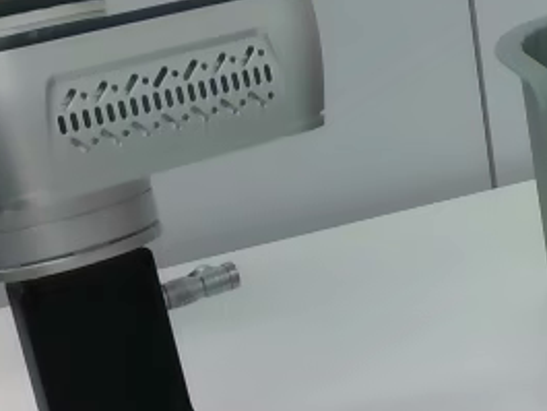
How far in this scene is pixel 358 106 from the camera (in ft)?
2.617

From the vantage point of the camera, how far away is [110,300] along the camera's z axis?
0.396m

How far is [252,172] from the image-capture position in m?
0.808

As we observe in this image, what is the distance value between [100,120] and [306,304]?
0.344m

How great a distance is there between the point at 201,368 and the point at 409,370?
0.113 m

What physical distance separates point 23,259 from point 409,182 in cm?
46.5

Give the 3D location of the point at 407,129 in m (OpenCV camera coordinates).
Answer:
(0.087, -0.049, 0.807)

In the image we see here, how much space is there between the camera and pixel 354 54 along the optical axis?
783mm

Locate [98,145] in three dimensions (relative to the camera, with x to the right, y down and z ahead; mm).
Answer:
(-53, -18, 382)

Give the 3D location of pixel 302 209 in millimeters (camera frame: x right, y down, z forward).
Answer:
(19, 3, 822)

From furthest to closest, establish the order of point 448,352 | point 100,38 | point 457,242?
point 457,242
point 448,352
point 100,38

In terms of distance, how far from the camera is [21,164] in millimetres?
380

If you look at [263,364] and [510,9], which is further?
[510,9]

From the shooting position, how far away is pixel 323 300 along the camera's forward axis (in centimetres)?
71.0

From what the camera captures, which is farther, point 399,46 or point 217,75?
point 399,46

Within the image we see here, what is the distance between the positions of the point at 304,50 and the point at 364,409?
25.5 cm

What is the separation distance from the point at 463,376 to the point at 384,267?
136mm

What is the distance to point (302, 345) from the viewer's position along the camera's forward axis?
0.667 m

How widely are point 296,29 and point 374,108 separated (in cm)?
41.3

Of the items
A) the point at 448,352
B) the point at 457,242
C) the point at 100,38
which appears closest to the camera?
the point at 100,38

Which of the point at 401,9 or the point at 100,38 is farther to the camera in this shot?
the point at 401,9

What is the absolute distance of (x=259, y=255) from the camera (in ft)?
2.568

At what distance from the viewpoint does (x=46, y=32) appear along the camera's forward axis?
1.233 ft
